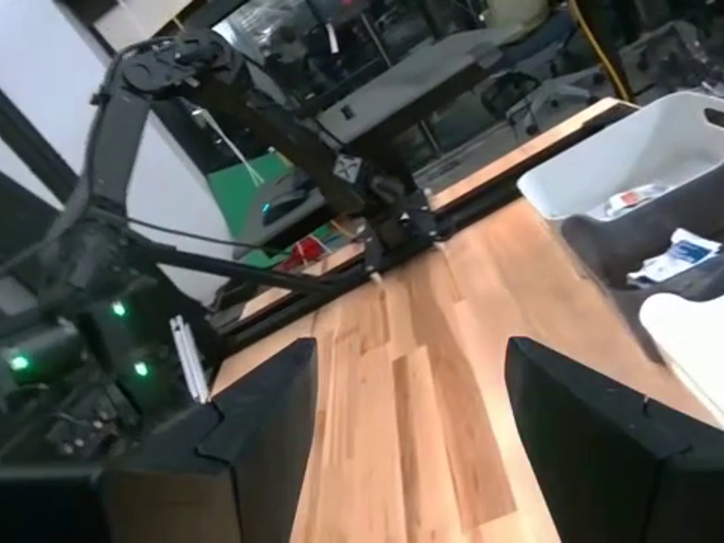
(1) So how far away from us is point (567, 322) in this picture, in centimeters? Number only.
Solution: 45.2
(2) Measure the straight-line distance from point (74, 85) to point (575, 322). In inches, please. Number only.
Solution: 142.5
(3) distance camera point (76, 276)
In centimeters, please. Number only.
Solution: 41.6
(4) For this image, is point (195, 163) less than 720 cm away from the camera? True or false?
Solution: true
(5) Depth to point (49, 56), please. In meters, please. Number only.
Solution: 3.071
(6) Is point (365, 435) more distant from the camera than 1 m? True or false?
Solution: false
